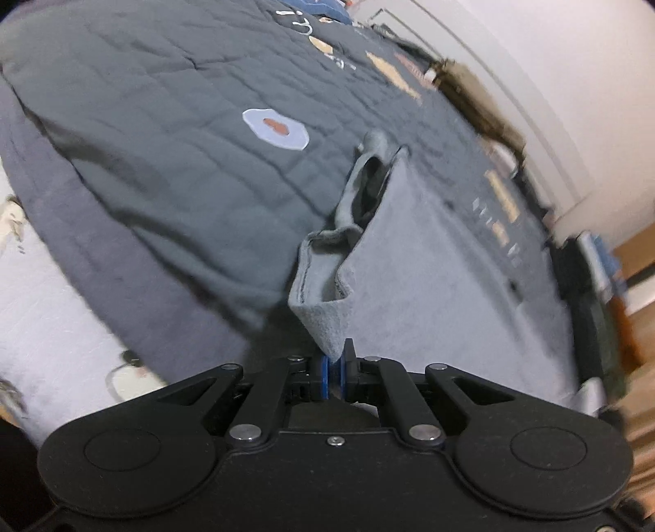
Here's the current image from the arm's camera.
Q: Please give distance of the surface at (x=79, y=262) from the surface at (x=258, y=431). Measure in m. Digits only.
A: 0.157
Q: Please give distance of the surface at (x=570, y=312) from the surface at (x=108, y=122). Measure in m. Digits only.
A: 1.158
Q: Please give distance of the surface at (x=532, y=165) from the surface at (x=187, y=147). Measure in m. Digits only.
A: 2.042
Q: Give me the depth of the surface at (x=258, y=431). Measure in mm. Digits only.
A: 61
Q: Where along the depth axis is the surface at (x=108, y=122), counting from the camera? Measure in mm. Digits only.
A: 155
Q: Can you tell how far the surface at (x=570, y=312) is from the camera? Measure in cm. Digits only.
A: 78.5
